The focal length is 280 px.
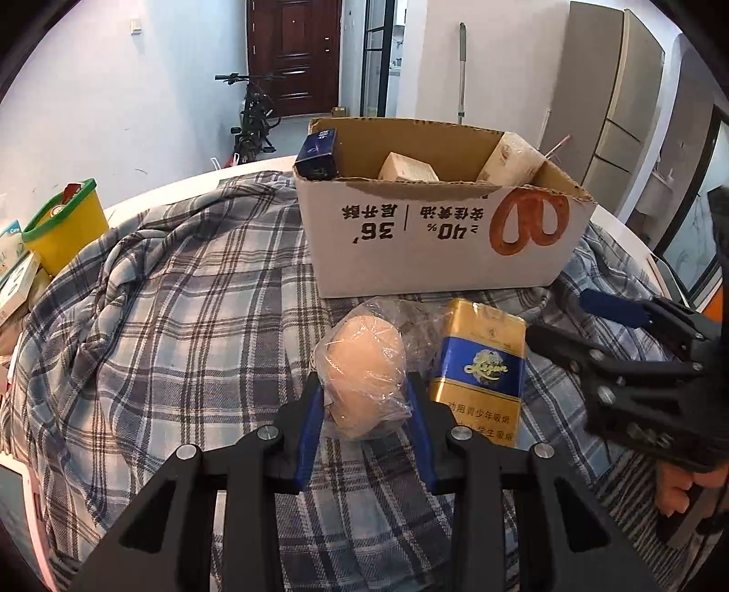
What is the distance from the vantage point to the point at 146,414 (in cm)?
13.3

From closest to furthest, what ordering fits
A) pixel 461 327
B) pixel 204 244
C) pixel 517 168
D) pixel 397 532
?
pixel 397 532, pixel 461 327, pixel 517 168, pixel 204 244

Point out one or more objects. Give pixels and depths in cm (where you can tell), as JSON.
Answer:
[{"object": "plaid cloth", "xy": [173, 319], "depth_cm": 17.9}, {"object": "cardboard box", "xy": [438, 242], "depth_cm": 16.8}, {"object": "plastic-wrapped bun", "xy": [367, 371], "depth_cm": 11.9}, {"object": "gold-and-blue carton", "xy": [479, 369], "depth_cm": 13.7}, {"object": "yellow tub", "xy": [64, 223]}]

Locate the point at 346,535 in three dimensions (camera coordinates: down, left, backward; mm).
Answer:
(111, 9, -103)

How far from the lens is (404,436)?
0.141 metres

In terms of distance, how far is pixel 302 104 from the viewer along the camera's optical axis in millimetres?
3018

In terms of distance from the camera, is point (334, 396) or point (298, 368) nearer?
point (334, 396)

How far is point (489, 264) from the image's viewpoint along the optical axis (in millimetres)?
187

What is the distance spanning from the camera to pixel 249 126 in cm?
162.5

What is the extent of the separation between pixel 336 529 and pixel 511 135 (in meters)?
0.333

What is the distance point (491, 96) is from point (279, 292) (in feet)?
5.475

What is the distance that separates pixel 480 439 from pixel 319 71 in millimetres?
4144

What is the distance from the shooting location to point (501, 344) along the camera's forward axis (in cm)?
14.5

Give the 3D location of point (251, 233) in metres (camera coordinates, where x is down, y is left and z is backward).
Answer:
(-0.070, 0.108, -0.245)

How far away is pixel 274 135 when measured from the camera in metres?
2.560

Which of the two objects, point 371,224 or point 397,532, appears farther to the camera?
point 371,224

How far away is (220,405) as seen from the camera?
145 mm

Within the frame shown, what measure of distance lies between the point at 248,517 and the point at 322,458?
3.60 inches
